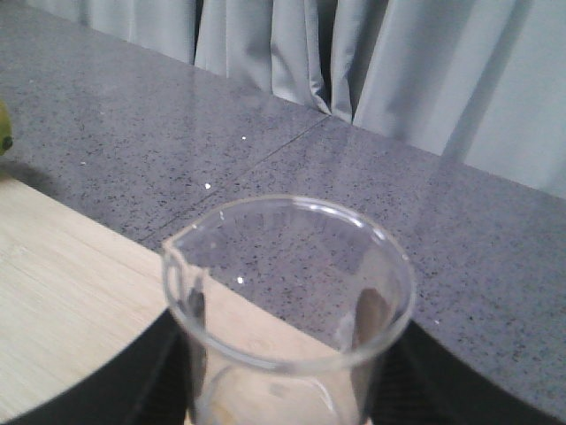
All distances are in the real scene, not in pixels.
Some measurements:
* **the spot at pixel x=440, y=96 to the spot at pixel x=550, y=333 dist:** 28.2 cm
* **depth at the spot at pixel x=46, y=276:** 20.2 cm
* **the spot at pixel x=426, y=297 or the spot at pixel x=440, y=96 nearer camera:** the spot at pixel x=426, y=297
